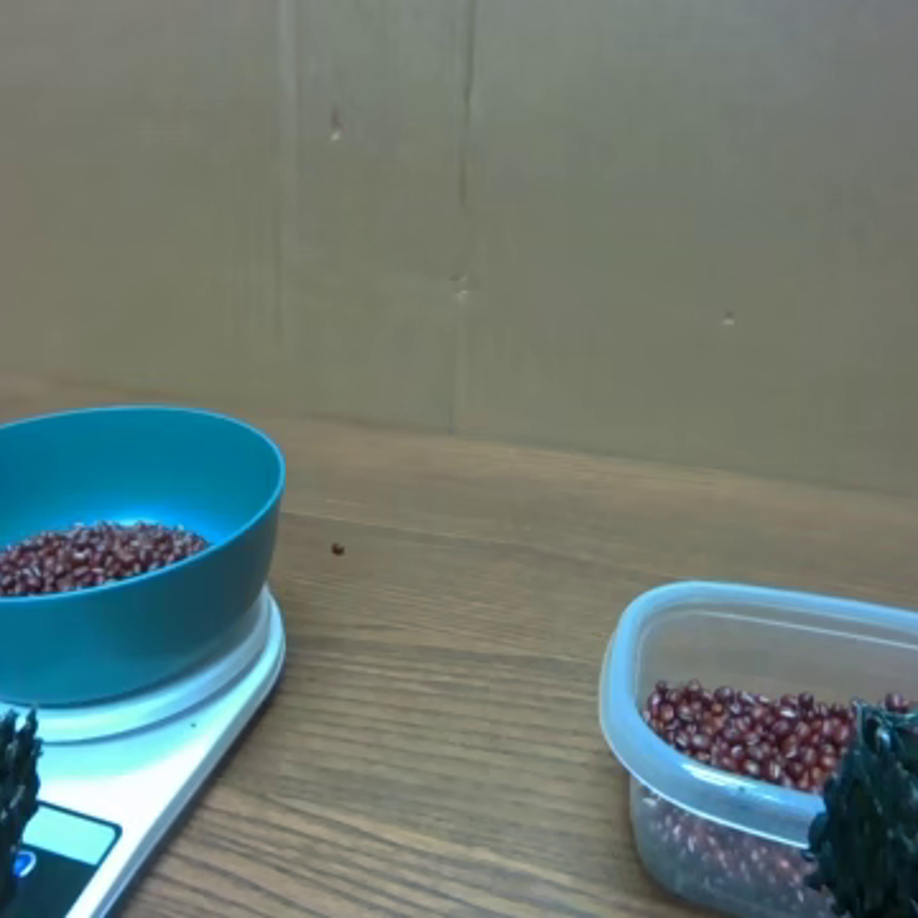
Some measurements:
[INFO] fingertip-to-small white square kitchen scale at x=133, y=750 lateral offset: 117 mm to the left
[INFO] L/R of the large round bright blue bowl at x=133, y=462 w.r.t. gripper: Left
